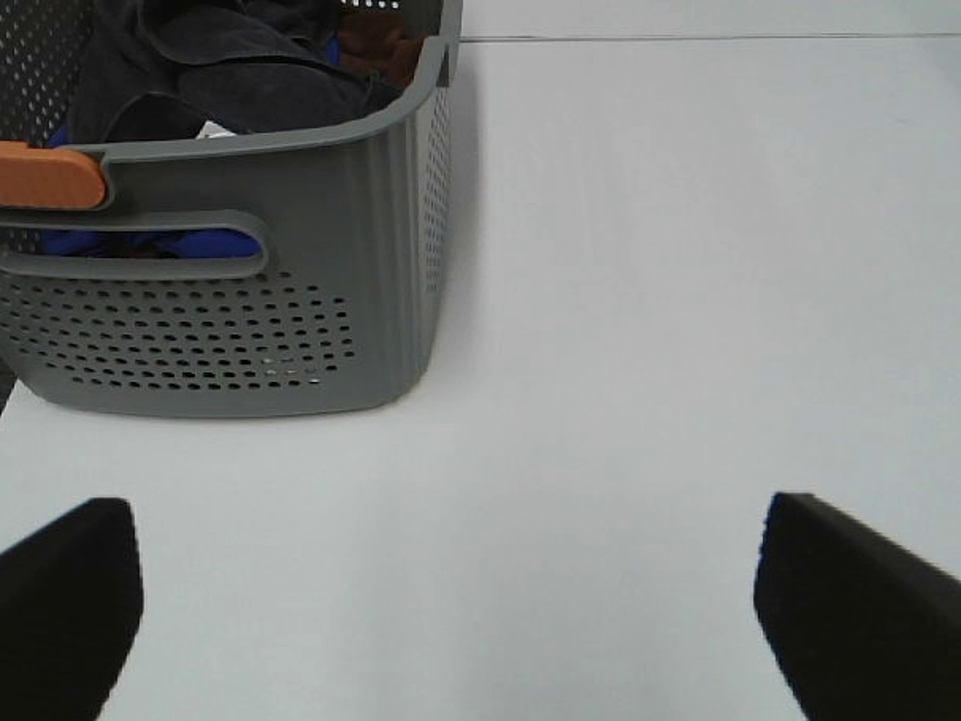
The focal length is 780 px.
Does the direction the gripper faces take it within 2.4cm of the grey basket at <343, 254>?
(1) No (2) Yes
1

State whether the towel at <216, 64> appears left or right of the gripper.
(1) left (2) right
1

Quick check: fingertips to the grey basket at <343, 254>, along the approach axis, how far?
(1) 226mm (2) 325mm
1

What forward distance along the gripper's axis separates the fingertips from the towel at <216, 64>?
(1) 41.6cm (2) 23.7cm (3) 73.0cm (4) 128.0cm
1

